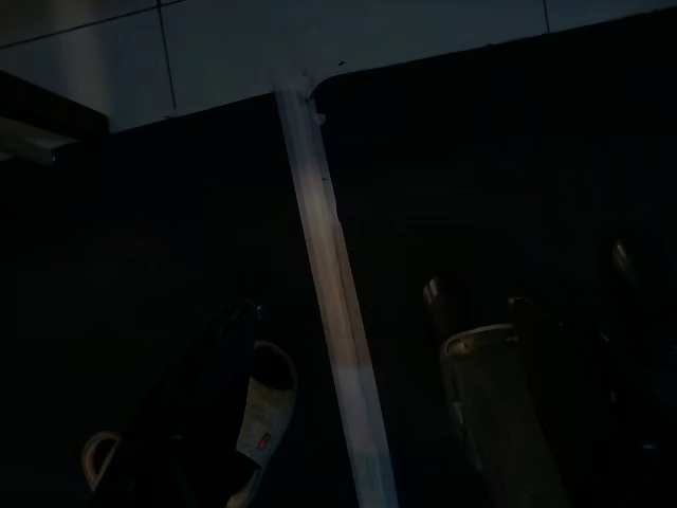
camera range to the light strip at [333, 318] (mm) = 678
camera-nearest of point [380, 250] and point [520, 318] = point [520, 318]
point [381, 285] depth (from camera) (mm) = 666
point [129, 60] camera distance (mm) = 722
